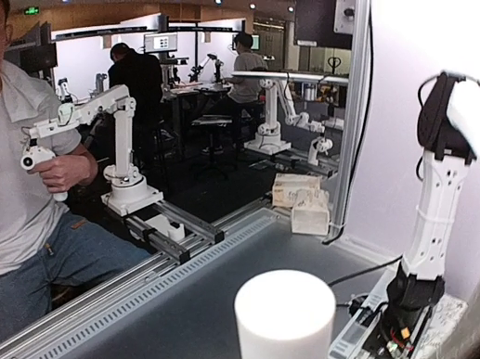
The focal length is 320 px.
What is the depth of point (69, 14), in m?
2.69
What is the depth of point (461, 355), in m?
0.08
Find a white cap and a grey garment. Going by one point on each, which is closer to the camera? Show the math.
White cap: pixel (285, 308), depth ≈ 6.9 cm
Grey garment: pixel (246, 92), depth ≈ 309.7 cm
Depths: 6.9 < 309.7
Closer: white cap
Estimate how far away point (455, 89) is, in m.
0.31
